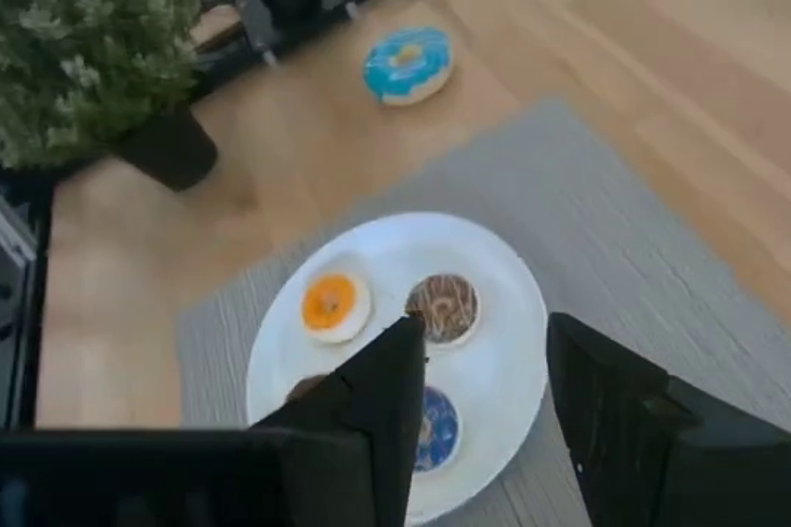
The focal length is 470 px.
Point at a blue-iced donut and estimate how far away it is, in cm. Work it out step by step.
Location: (407, 65)
Edges: (365, 65), (451, 65)
Span in the image = 451 − 365 = 86 px
True span ≈ 7.9 cm
Depth = focal length × true span ÷ span in the image = 470 × 7.9 ÷ 86 = 43.2 cm
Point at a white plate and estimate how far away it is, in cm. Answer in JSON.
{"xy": [507, 278], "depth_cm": 29.7}
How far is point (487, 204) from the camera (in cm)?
34.7
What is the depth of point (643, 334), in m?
0.267
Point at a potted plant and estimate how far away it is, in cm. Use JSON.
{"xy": [79, 73], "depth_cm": 32.0}
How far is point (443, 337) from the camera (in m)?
0.284
